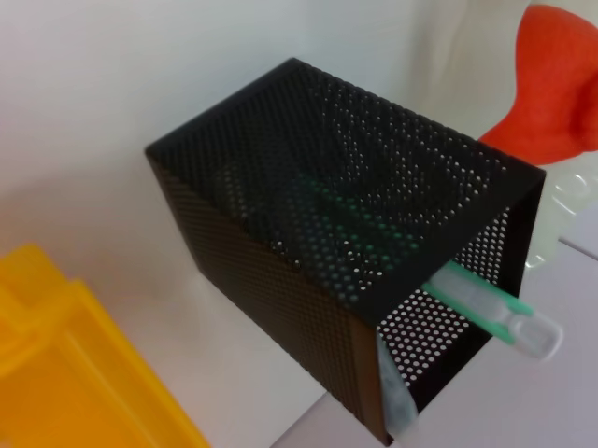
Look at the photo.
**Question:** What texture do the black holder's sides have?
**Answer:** Its sides are covered in rows of small round holes.

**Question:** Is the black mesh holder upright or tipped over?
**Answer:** The black mesh holder appears to be lying on its side, with its open end facing the lower right.

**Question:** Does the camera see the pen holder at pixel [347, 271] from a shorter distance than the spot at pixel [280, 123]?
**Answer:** yes

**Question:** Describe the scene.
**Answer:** A black mesh holder sits in the middle, with a green and clear item sticking out of its open end. A bright yellow-orange plastic object is at the lower left and a red object is at the upper right. The surfaces behind them are pale white and grey.

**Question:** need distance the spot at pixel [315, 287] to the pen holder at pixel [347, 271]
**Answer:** The spot at pixel [315, 287] and the pen holder at pixel [347, 271] sit about 0.9cm from each other.

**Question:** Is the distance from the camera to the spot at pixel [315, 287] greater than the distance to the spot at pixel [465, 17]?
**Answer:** no

